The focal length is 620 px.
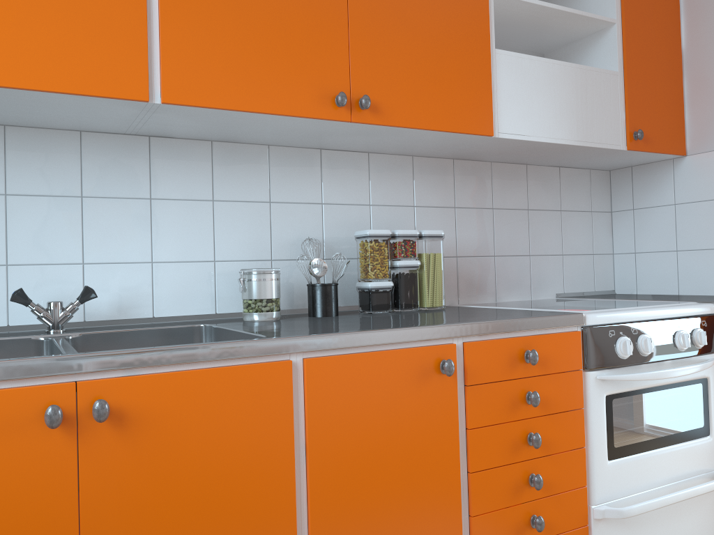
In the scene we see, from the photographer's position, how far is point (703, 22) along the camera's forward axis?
237 cm

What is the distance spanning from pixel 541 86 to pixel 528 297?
846mm

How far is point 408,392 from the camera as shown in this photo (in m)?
1.41

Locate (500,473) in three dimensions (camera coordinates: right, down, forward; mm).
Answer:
(399, 525, 1524)

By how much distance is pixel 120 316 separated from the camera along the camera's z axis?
1.76m

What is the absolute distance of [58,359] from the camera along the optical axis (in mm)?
1070

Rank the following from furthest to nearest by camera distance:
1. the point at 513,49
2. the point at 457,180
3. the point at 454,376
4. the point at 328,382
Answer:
1. the point at 513,49
2. the point at 457,180
3. the point at 454,376
4. the point at 328,382

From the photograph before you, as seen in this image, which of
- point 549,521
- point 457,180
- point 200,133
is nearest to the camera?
point 549,521

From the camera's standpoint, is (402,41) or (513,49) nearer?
(402,41)

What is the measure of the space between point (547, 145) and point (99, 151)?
1459mm

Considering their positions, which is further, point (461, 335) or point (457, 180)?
point (457, 180)

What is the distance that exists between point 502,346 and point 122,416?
2.98ft

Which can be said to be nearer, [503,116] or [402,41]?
[402,41]

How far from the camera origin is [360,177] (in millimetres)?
2143

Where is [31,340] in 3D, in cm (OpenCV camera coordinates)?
(-74, 19, 150)

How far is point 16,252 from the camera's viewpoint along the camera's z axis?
1640 millimetres

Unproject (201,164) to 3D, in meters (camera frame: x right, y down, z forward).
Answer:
(-0.42, -0.29, 1.88)

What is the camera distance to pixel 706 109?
236 cm

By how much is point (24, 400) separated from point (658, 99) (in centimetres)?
235

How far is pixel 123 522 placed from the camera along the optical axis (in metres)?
1.11

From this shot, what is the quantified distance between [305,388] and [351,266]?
866 millimetres

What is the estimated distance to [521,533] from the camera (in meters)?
1.55

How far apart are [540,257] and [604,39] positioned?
86 cm
